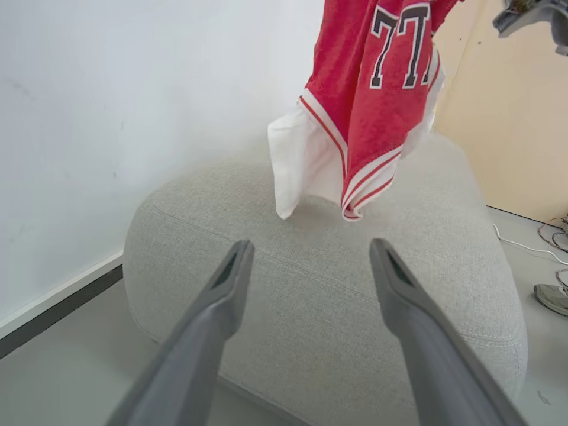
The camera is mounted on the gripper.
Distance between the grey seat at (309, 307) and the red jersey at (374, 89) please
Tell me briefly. About 22.8 centimetres, straight-line.
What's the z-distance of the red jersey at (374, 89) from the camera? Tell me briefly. Roughly 24.9 centimetres.
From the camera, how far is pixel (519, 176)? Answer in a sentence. That's 134.9 centimetres.
